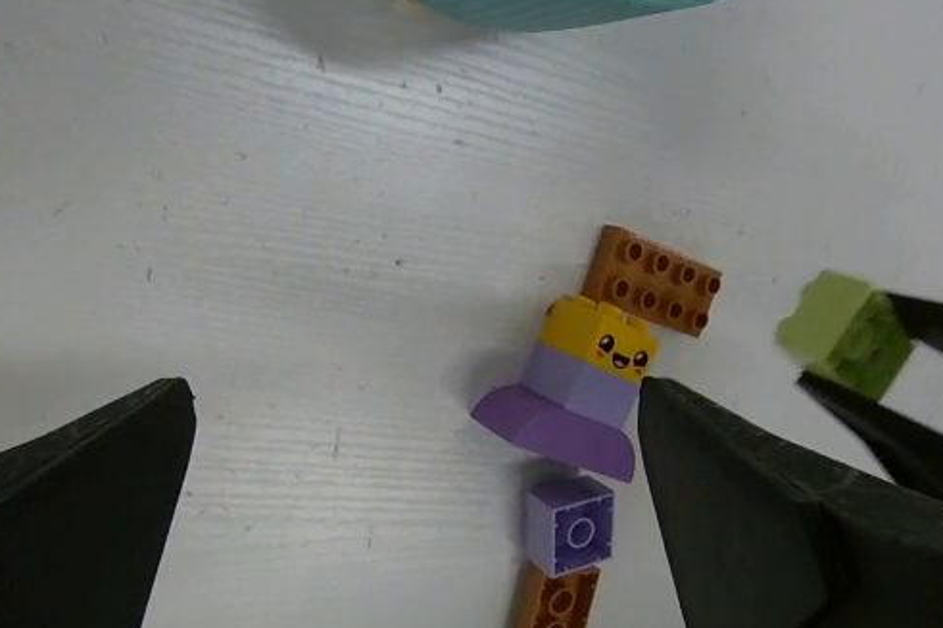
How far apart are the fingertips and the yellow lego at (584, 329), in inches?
5.9 in
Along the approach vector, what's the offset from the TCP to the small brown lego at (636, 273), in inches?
5.0 in
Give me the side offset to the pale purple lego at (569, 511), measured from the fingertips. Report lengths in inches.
2.3 in to the right
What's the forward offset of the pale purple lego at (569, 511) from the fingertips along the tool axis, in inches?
1.9 in
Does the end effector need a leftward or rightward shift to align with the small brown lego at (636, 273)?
Right
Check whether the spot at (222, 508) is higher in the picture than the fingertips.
No
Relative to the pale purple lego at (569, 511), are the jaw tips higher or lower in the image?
Higher
